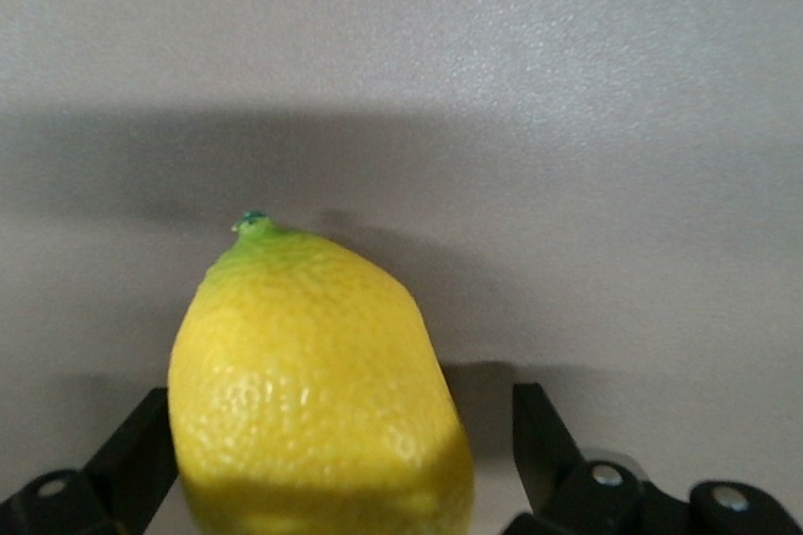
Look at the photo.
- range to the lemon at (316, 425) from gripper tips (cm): 5.9
